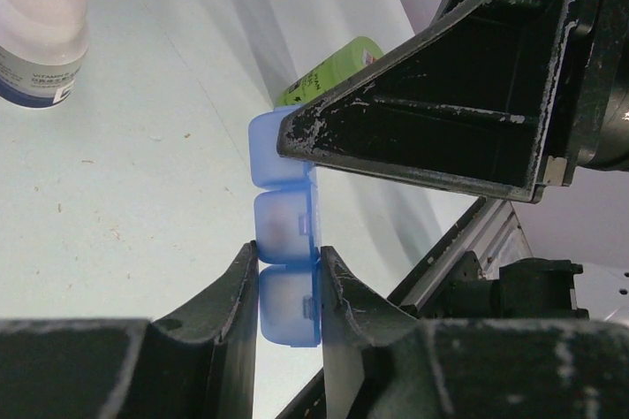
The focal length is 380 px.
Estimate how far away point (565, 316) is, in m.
0.368
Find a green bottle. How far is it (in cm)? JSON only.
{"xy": [361, 52], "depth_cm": 31.3}
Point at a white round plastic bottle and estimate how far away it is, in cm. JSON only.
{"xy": [31, 25], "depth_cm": 18.3}
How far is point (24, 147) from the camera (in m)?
0.239
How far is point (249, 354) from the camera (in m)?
0.097
